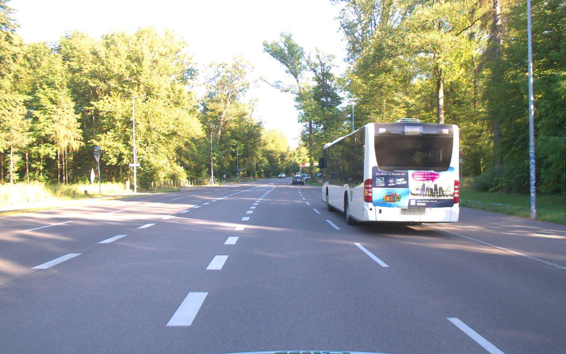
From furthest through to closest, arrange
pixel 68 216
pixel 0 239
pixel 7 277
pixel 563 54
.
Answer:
pixel 563 54 → pixel 68 216 → pixel 0 239 → pixel 7 277

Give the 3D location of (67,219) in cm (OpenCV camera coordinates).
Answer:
(-754, 149, 1634)

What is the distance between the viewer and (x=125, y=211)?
20.5 m

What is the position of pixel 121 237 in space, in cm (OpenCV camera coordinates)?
(-403, 147, 1157)

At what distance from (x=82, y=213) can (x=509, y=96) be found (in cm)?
2440

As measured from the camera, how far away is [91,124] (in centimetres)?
5872

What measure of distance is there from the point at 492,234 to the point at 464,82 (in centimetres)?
4457

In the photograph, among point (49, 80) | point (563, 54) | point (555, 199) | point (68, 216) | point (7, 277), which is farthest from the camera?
point (49, 80)

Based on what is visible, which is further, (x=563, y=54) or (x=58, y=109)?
(x=58, y=109)

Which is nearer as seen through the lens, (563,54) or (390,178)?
(390,178)

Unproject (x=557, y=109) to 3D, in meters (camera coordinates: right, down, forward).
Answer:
(14.74, -3.35, 26.01)

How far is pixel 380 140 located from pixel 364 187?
144cm

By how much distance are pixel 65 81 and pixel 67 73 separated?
1.15m

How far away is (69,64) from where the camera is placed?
180ft

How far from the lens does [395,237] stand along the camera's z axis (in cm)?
1221

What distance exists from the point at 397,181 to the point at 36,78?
5594cm

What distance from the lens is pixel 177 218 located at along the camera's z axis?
55.2 feet

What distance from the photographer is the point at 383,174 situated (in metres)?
11.6

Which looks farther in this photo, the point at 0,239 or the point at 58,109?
the point at 58,109

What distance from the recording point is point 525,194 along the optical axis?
27068 mm

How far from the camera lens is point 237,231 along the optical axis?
13.2 m

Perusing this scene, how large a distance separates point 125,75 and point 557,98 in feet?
126

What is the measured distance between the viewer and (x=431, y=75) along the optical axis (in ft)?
183
